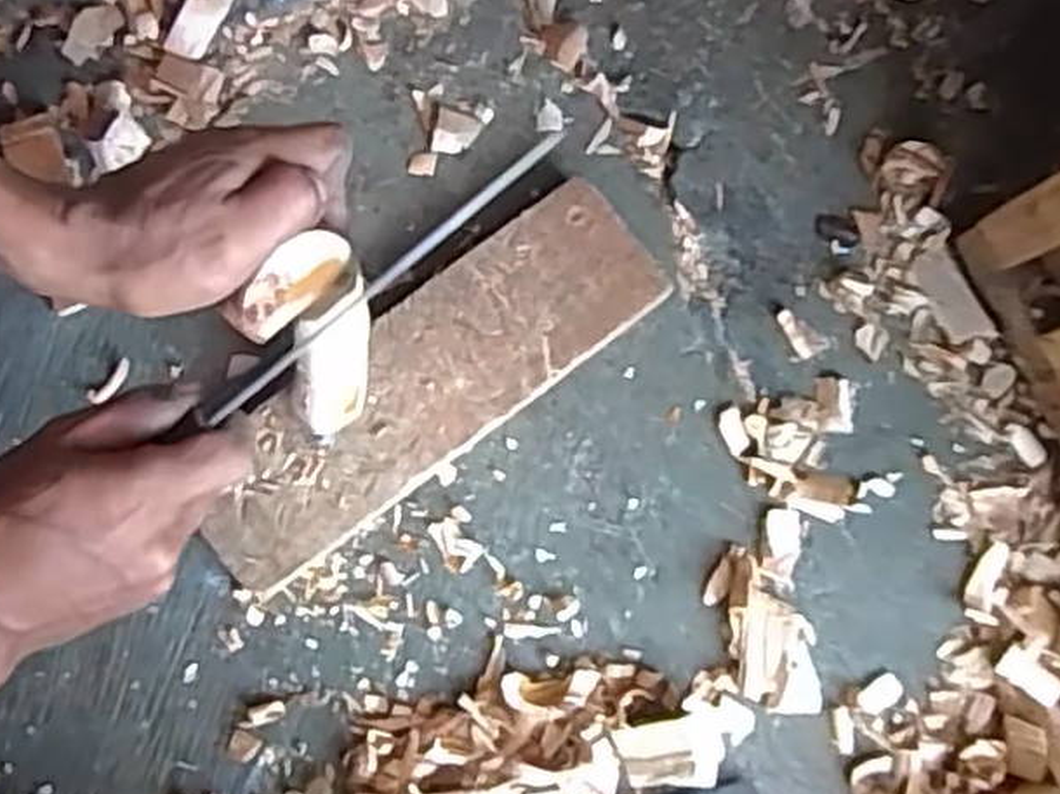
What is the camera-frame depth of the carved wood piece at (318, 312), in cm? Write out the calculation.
Edge pixels: (275, 251), (360, 416)
True span across the line of sight ≈ 8.3 cm
Span in the image = √((360 - 275)² + (416 - 251)²) = 186 px
Focal length ≈ 1060 px
Distance = focal length × true span / span in the image = 1060 × 8.3 / 186 = 47.3 cm
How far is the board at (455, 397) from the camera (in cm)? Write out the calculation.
Edge pixels: (205, 543), (629, 224)
True span across the line of sight ≈ 28.9 cm
Span in the image = √((629 - 205)² + (543 - 224)²) = 531 px
Distance = focal length × true span / span in the image = 1060 × 28.9 / 531 = 57.7 cm
